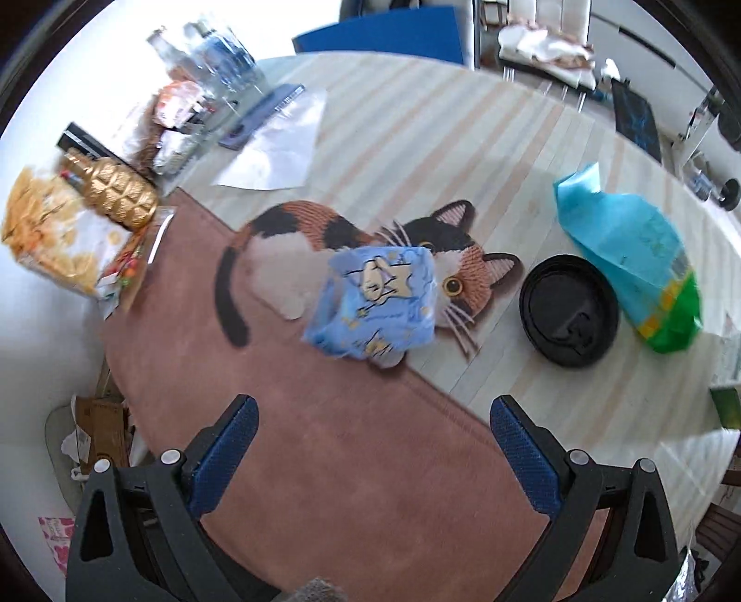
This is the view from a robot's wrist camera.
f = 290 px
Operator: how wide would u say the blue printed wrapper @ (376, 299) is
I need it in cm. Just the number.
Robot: 8.7
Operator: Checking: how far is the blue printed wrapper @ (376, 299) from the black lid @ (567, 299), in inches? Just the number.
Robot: 6.0
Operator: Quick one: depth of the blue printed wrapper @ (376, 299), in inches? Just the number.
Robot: 7.7
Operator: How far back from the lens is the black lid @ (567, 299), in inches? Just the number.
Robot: 7.4
